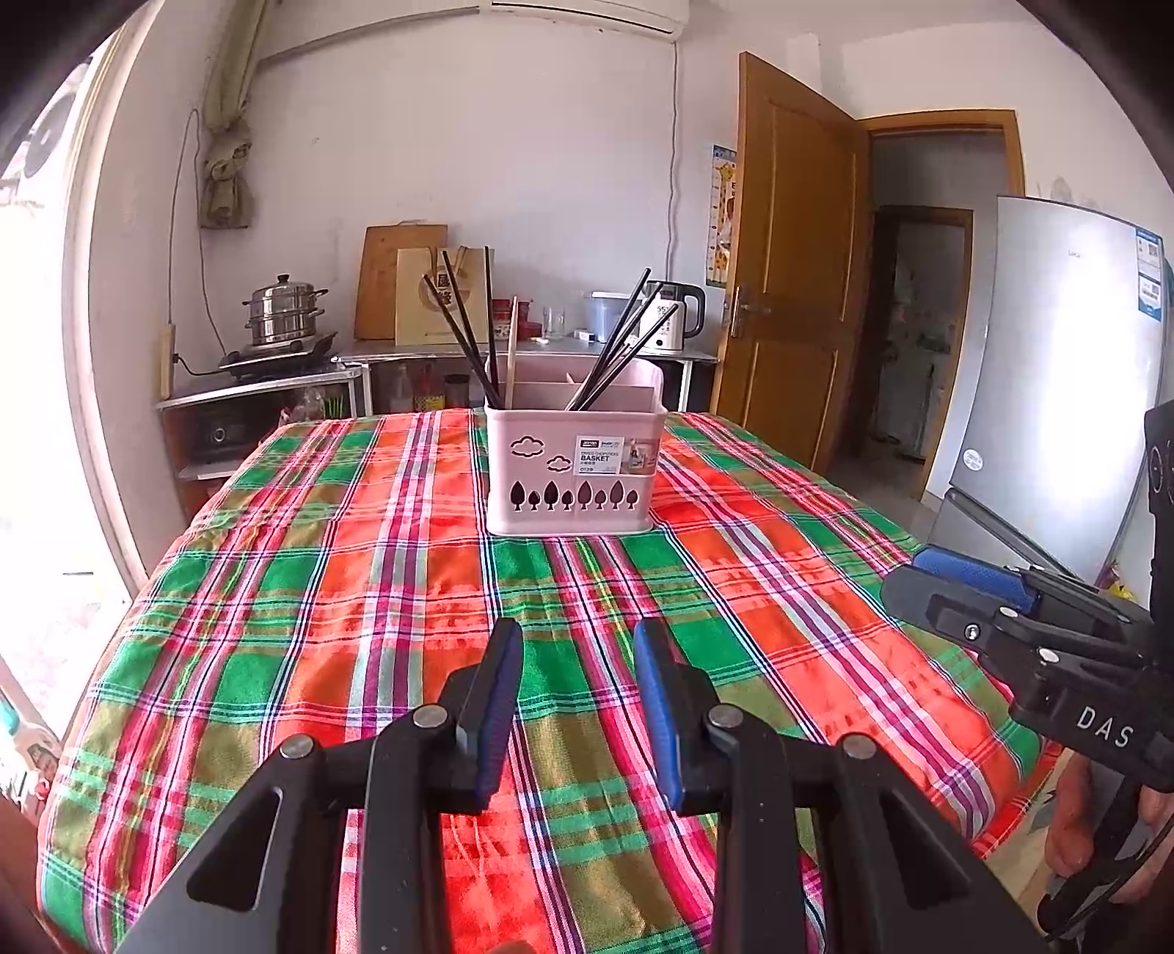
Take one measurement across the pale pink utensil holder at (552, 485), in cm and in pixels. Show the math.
Physical size: about 13.9 cm
Edge pixels: (488, 446), (658, 446)
Size in pixels = 658 - 488 = 170 px
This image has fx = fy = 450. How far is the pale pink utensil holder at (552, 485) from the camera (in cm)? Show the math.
Depth = focal length * physical size / size in pixels = 450 * 13.9 / 170 = 36.8 cm
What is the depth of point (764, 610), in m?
0.311
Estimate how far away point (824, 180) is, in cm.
120.4
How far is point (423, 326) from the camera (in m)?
1.281
